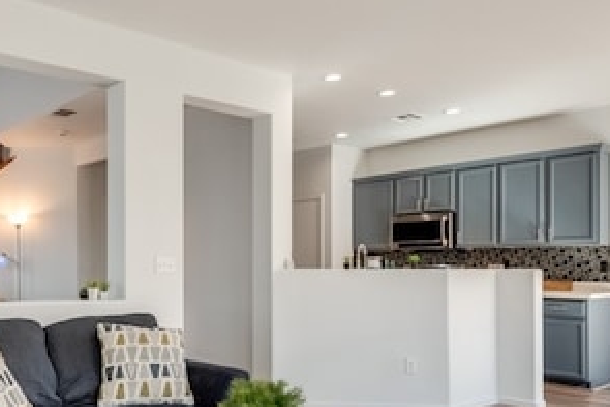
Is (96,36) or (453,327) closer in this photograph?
(96,36)

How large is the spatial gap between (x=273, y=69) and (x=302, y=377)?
8.06ft

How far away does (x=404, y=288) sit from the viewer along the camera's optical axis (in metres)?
5.17

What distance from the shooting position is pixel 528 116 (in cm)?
718

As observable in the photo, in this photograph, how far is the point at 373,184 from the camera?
814 centimetres

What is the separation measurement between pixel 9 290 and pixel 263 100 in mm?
3644

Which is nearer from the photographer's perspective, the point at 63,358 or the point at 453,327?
the point at 63,358

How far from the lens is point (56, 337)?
3.06 meters

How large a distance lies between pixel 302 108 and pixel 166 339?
3655mm

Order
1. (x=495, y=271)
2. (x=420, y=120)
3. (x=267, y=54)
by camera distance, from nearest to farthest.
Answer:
(x=267, y=54), (x=495, y=271), (x=420, y=120)

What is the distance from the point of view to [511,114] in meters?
7.03

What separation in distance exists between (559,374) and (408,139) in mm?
3131

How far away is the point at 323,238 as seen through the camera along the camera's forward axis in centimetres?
808

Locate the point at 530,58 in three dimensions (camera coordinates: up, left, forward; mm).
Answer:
(1036, -1597, 5274)

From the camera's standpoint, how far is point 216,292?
5.87 metres

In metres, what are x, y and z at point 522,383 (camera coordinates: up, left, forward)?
(-1.47, -1.70, 5.42)

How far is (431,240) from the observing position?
748 cm

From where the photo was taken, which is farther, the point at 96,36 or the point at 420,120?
the point at 420,120

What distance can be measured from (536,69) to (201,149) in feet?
9.50

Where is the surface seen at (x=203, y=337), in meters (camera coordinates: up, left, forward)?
(-1.30, 0.98, 5.95)

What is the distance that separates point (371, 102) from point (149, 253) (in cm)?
299

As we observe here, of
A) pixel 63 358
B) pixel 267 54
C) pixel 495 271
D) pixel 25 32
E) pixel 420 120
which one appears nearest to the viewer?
pixel 63 358

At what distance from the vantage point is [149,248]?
4105mm
